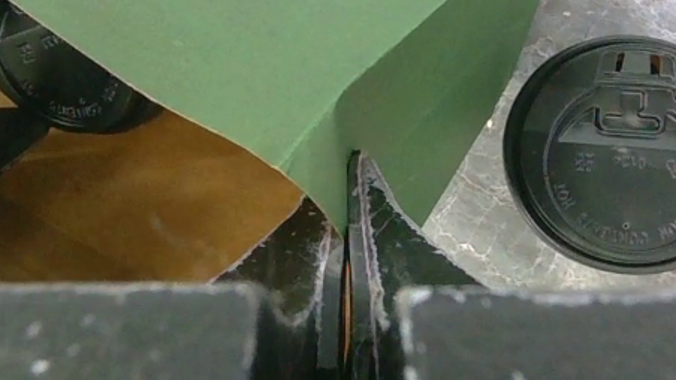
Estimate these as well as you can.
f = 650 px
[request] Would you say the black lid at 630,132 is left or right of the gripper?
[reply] That's right.
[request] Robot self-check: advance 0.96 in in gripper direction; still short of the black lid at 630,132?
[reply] Yes.
